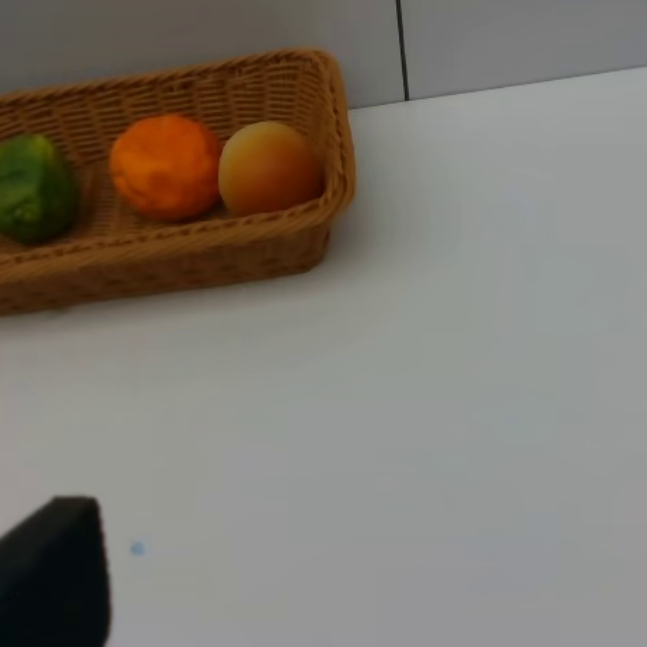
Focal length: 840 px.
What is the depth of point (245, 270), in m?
0.54
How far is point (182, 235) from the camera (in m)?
0.49
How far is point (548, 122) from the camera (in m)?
0.64
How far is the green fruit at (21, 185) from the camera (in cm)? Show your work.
Actual span ≈ 6.7 cm
Edges: (0, 143), (48, 238)
Span in pixels = sqrt((48 - 0)^2 + (238 - 143)^2) = 106 px
Distance = focal length * actual span / span in pixels = 840 * 6.7 / 106 = 53.1 cm
